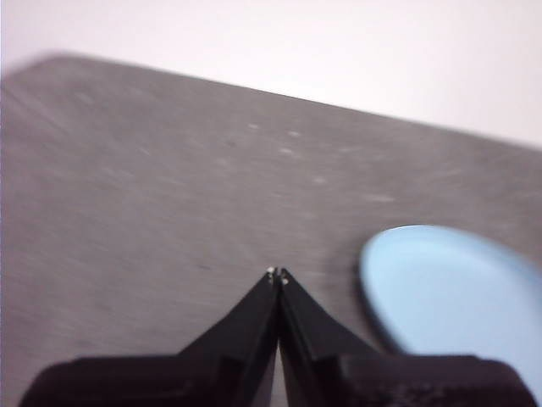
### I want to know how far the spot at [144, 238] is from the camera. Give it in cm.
Roughly 31.3 cm from the viewpoint.

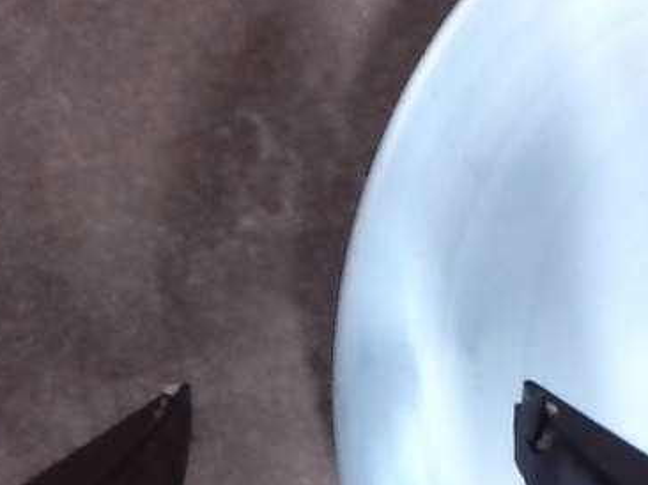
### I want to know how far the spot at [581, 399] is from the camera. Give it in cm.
Roughly 15.3 cm from the viewpoint.

